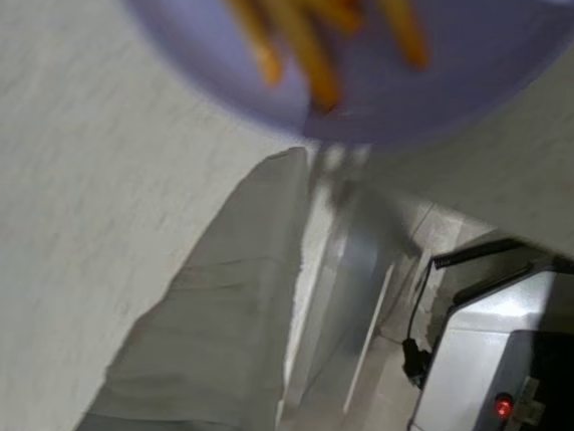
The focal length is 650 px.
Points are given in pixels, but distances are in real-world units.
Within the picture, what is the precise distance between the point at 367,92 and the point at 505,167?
6.0 cm

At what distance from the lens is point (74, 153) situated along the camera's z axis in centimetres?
29.9

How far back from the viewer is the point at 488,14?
222mm

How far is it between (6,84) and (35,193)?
4.9 centimetres

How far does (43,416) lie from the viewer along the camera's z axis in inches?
14.33

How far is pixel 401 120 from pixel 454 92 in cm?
2.2

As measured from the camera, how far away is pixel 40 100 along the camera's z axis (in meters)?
0.30

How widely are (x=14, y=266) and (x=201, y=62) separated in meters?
0.15

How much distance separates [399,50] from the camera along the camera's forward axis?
23.8 cm

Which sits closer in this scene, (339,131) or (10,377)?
(339,131)

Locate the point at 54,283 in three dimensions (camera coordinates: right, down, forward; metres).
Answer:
(-0.109, 0.033, 0.328)

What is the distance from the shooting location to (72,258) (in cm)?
31.9

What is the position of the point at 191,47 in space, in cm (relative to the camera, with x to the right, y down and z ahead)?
(-3.6, -6.5, 25.8)

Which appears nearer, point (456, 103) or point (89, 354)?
point (456, 103)

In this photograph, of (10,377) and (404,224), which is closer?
(404,224)

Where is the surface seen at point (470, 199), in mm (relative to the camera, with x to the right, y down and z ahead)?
(73, -6, 248)

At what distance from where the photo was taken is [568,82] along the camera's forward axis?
0.719ft

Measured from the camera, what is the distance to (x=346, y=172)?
25.8 centimetres

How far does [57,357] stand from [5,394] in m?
0.05

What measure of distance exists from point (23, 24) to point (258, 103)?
109mm

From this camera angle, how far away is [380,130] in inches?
9.39
